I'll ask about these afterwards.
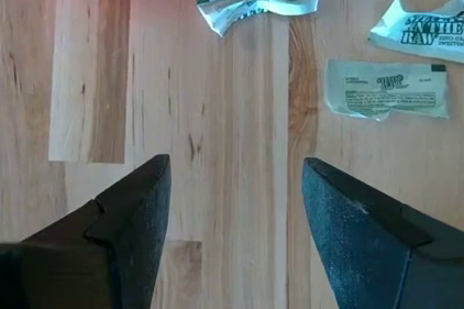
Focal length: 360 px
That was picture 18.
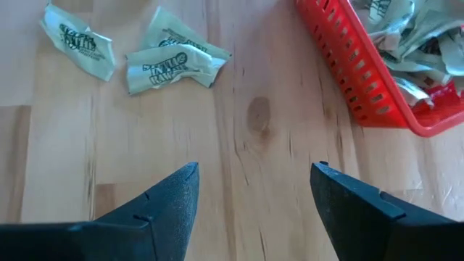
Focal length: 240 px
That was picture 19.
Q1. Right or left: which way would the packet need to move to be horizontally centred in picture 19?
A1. right

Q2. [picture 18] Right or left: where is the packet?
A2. right

